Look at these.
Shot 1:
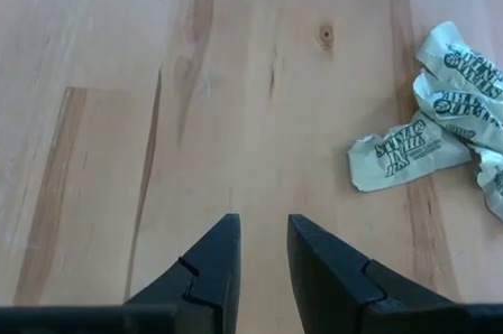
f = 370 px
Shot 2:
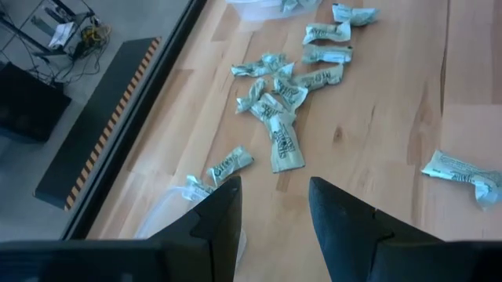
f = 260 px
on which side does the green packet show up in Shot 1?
right
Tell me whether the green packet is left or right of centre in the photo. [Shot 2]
right
